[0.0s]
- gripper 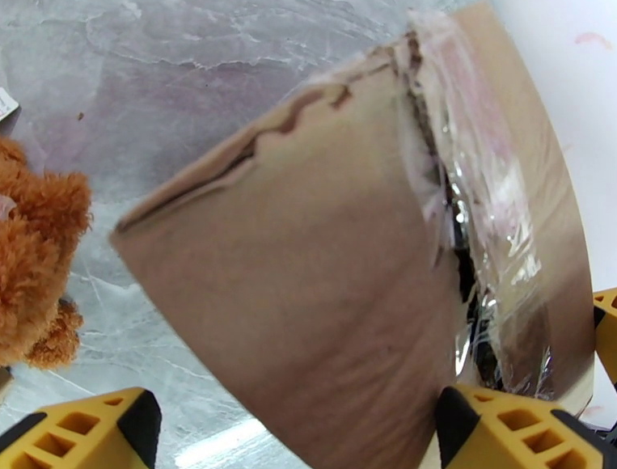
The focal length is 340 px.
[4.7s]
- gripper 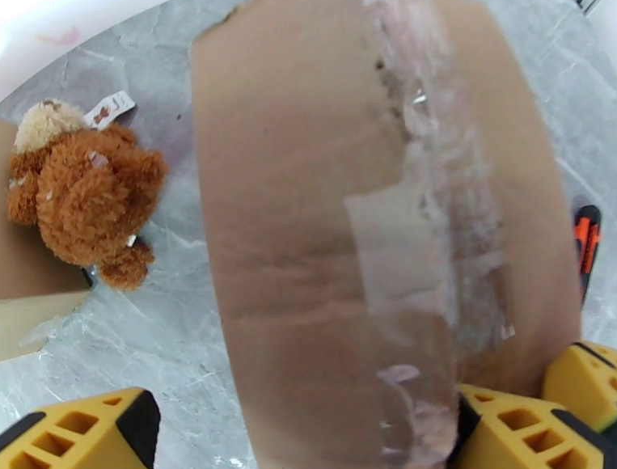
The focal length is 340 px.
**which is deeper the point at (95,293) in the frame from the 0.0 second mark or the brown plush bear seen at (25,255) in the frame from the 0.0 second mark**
the point at (95,293) in the frame from the 0.0 second mark

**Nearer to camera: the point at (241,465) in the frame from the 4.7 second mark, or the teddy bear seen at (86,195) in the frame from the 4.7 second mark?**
the teddy bear seen at (86,195) in the frame from the 4.7 second mark

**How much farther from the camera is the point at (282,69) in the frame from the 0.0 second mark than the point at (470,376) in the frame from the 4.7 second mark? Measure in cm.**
13.7 cm

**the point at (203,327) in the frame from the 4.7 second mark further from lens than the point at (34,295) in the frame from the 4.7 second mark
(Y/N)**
Y

